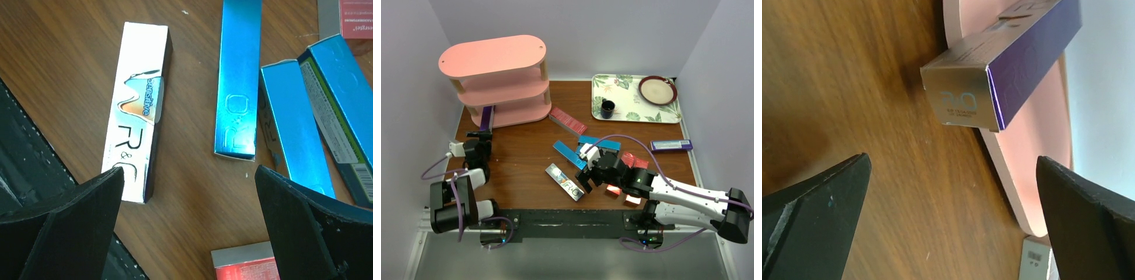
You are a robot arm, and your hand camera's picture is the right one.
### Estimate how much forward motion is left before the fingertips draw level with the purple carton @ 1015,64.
The purple carton @ 1015,64 is 5.5 cm ahead.

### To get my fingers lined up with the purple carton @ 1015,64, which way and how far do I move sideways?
I'd say 3.7 cm to the right.

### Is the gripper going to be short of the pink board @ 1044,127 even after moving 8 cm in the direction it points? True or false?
true

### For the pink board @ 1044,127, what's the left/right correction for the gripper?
Around 10.2 cm to the right.

